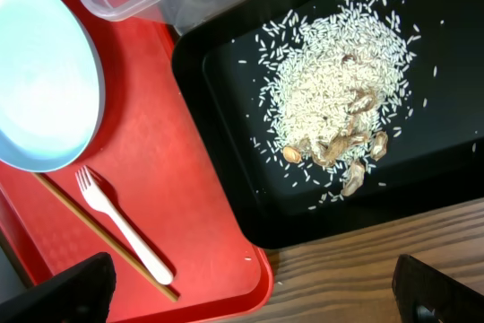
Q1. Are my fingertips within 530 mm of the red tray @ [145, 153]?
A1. Yes.

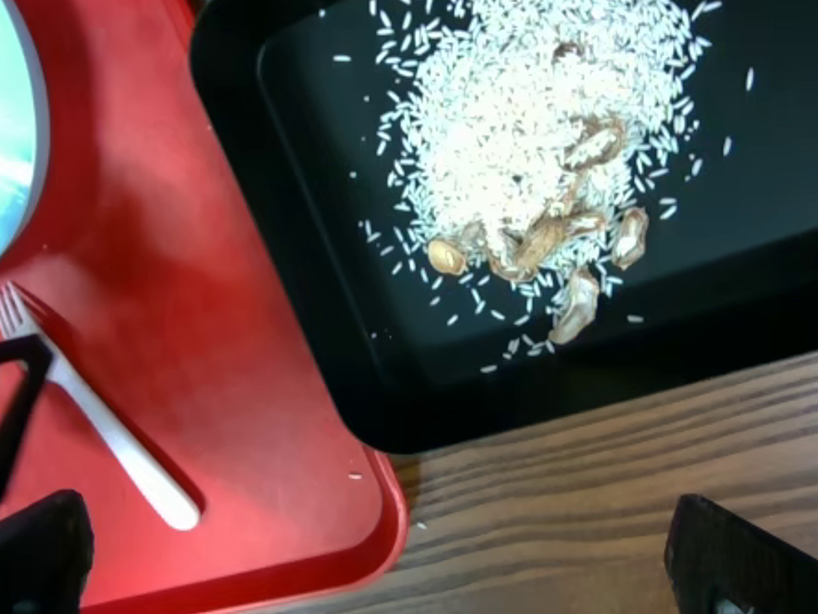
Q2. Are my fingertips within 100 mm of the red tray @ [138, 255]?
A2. No.

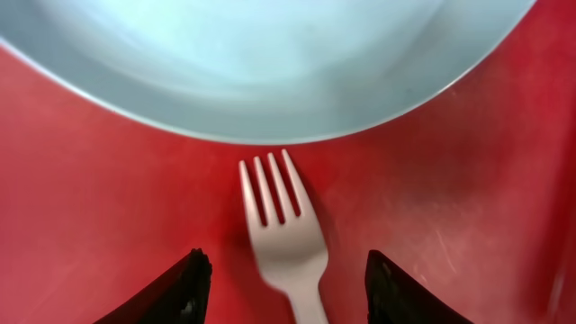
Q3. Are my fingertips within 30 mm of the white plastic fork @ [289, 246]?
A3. Yes.

